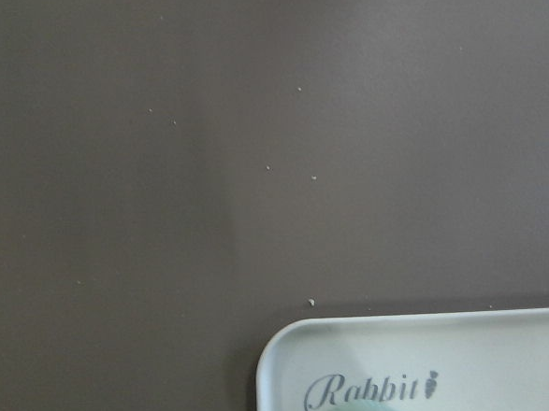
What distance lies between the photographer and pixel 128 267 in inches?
10.70

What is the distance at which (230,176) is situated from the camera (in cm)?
28.5

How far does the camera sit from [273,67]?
11.74 inches

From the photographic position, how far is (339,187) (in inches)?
11.47

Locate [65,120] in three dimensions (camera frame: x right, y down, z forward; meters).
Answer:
(-0.134, -0.055, 0.280)

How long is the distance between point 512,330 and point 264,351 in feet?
0.545

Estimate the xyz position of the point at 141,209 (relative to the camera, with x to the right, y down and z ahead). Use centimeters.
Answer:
(-8.4, 0.3, 27.7)

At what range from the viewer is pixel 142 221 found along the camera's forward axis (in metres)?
0.276

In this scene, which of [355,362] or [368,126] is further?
[368,126]

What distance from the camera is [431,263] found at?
0.290 metres

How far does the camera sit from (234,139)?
289 mm

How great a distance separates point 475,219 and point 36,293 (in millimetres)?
287

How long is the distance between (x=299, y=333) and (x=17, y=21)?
10.78 inches

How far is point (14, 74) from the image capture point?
28.1cm

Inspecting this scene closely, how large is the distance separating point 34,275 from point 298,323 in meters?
0.163

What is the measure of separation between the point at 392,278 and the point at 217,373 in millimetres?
126

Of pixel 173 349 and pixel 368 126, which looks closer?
pixel 173 349

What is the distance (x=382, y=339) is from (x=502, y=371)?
3.30 inches

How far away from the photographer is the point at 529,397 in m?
0.283

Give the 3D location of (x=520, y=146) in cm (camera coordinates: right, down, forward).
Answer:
(17.6, -4.3, 30.8)

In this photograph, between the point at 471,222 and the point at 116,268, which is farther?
the point at 471,222
